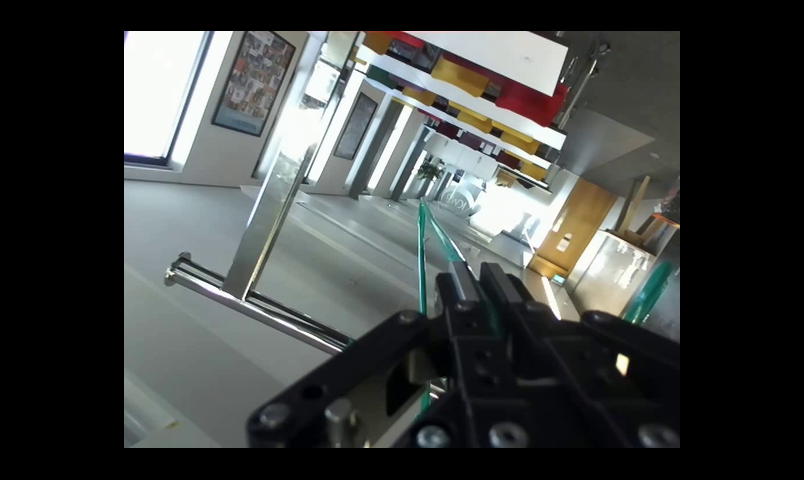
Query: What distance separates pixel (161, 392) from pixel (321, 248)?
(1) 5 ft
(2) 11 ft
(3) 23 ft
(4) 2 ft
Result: (2) 11 ft
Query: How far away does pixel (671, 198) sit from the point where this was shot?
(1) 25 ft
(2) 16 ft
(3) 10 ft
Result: (2) 16 ft
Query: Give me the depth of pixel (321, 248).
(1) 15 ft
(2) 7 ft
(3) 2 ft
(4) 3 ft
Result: (1) 15 ft
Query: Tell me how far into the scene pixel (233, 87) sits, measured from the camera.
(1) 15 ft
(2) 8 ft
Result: (1) 15 ft
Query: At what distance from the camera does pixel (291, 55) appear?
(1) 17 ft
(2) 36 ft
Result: (1) 17 ft
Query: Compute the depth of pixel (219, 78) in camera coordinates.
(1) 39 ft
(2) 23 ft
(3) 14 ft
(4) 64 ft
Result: (3) 14 ft
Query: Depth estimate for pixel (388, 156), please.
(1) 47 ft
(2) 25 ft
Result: (2) 25 ft
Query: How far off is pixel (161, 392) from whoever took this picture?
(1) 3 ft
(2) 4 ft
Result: (2) 4 ft
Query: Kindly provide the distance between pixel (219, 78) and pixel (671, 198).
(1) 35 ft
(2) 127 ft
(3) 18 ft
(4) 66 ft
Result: (3) 18 ft
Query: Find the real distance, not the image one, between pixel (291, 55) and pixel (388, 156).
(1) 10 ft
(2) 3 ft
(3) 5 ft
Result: (1) 10 ft
